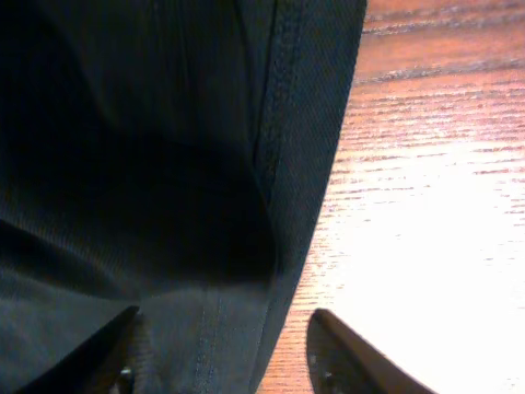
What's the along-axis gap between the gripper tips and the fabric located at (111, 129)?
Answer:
About 0.8 in.
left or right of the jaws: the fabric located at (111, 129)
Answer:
I'd say left.
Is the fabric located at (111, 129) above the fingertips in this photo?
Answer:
Yes.
